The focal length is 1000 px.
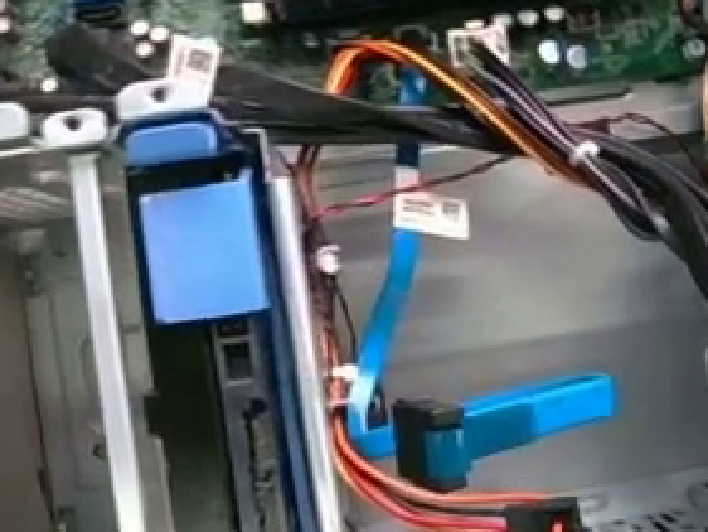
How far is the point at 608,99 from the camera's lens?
0.351 metres

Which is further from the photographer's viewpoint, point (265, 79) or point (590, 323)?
point (590, 323)

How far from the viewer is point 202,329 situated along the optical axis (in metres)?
0.203

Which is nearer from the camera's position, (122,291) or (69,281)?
(122,291)

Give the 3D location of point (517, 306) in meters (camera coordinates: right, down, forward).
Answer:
(0.059, 0.014, 0.357)

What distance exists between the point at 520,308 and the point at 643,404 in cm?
5.6

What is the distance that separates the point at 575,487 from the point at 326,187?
0.140 metres

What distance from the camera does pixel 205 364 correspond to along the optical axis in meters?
0.203

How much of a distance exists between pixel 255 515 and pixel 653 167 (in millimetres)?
150

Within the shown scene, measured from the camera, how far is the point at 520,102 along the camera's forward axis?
0.952ft

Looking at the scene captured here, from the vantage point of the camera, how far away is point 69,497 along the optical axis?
349mm

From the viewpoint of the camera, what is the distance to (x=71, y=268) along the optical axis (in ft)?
1.157

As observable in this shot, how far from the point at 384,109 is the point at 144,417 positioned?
12.1 cm

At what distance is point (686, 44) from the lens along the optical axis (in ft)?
1.118

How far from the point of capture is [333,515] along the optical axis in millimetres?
209

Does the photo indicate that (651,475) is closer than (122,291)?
No

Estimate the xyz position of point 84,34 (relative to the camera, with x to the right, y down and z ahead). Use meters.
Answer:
(-0.077, -0.066, 0.286)
